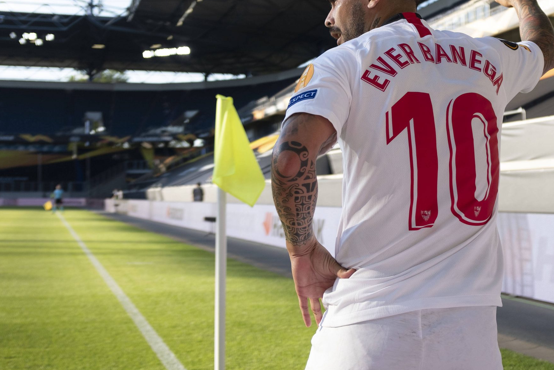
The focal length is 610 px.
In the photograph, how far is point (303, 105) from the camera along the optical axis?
1.47 metres

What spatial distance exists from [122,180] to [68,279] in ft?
148

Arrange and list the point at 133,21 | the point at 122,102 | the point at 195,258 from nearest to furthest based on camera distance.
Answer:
the point at 195,258 → the point at 133,21 → the point at 122,102

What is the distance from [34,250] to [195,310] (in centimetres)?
807

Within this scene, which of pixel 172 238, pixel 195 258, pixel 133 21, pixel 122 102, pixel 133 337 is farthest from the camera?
pixel 122 102

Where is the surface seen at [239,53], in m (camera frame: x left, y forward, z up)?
(3.03, 48.88, 10.53)

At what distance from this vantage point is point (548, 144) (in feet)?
27.1

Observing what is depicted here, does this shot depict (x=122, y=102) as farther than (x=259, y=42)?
Yes

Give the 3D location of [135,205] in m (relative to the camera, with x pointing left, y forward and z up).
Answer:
(7.58, 33.40, -1.11)

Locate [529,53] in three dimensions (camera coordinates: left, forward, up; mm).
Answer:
(-809, 1905, 420)

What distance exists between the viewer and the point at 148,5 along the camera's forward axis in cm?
3623

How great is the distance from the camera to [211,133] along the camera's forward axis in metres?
46.5

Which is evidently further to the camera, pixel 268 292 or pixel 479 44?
pixel 268 292

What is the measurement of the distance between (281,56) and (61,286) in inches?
1610

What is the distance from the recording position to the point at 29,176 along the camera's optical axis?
2155 inches

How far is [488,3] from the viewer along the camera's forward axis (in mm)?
19585

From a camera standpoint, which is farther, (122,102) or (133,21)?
(122,102)

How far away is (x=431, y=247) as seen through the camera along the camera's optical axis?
156 cm

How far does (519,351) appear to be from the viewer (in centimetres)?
510

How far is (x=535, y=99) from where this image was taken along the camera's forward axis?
11743 mm

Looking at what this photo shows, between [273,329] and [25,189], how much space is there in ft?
160

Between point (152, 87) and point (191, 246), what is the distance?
4076 cm

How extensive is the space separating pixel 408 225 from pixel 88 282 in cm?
854
